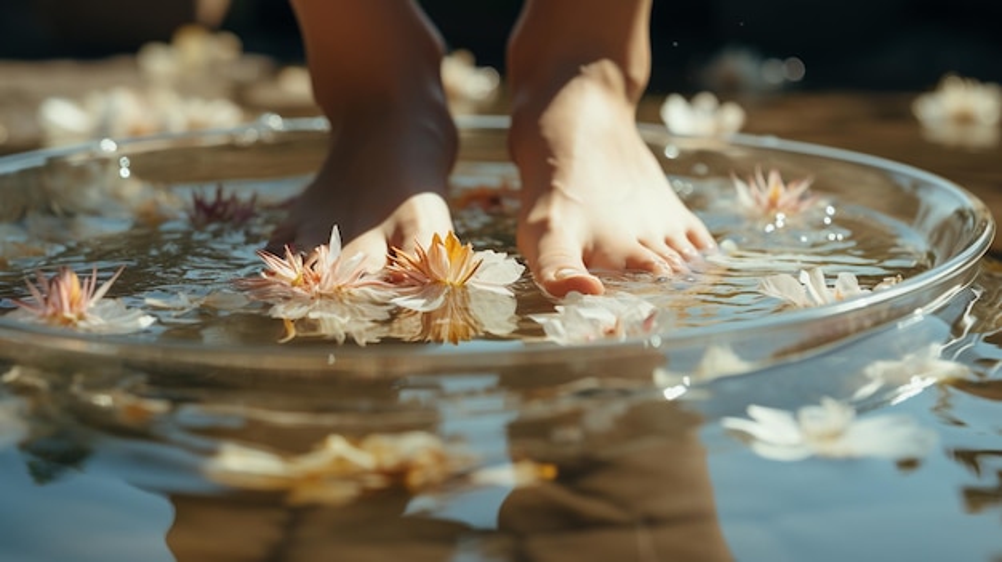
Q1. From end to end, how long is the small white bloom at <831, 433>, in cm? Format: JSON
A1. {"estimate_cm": 8.9}

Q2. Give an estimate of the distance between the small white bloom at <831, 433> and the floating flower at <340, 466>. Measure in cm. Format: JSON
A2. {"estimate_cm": 20.4}

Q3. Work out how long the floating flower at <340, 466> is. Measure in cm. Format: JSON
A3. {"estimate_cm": 10.3}

